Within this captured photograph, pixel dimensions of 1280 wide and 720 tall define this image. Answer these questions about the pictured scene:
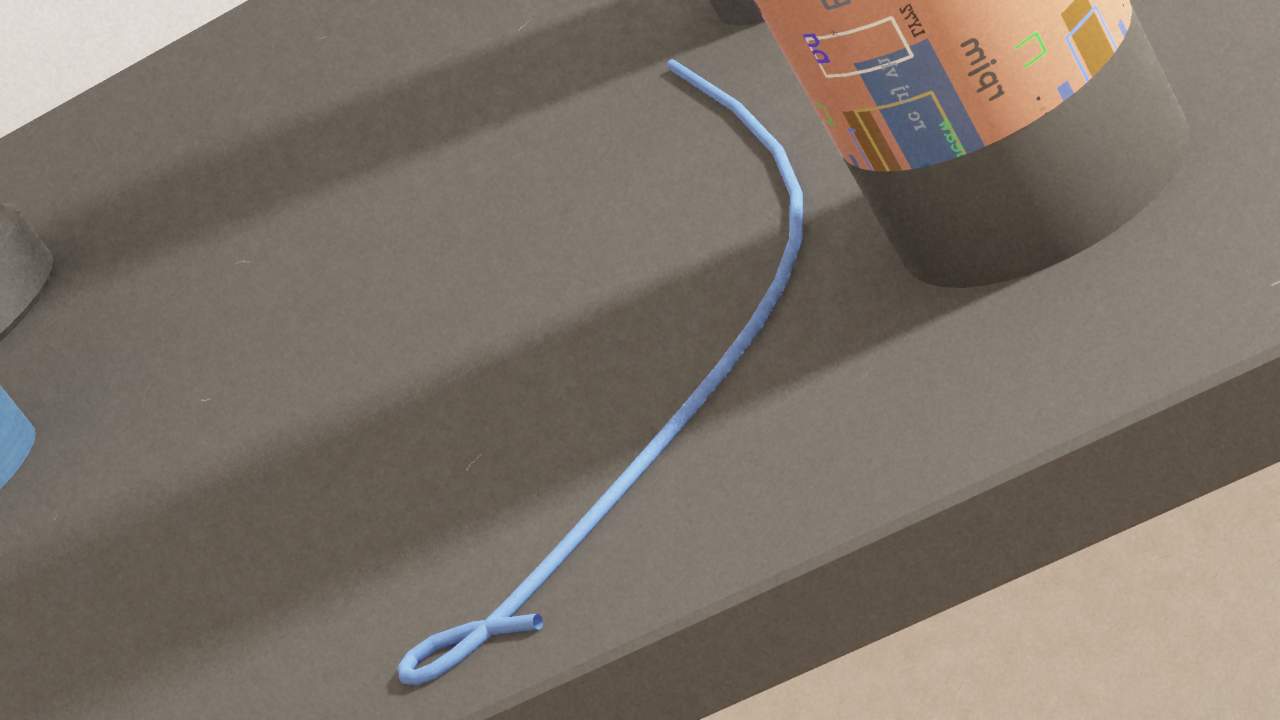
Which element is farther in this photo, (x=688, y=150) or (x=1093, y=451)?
(x=688, y=150)

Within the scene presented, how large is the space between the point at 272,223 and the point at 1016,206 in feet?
1.470

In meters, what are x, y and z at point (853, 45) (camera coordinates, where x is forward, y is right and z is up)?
(0.590, 0.054, 0.080)

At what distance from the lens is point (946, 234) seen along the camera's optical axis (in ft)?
2.028

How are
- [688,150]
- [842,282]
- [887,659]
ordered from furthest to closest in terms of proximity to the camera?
[887,659]
[688,150]
[842,282]

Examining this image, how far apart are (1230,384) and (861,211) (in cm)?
18.4

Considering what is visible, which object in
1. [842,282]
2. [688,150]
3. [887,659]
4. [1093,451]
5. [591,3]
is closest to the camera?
[1093,451]

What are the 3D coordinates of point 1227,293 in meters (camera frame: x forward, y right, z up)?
(0.560, 0.142, 0.016)

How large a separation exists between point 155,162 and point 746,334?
21.94 inches

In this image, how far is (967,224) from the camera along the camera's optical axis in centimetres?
61.2

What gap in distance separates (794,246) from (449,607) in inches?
6.08

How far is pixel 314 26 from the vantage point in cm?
119.5

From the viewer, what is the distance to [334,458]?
75.1 cm

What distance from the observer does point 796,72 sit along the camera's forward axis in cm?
62.1

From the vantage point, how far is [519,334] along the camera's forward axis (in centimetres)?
75.4

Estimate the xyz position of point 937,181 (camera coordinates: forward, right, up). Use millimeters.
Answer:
(607, 78, 47)

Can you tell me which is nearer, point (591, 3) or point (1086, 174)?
point (1086, 174)

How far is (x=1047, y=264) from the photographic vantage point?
2.014 ft

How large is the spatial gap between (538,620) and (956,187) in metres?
0.157

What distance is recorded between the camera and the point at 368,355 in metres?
0.806

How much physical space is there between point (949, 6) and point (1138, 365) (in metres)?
0.102

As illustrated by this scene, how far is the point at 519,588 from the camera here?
0.613 metres
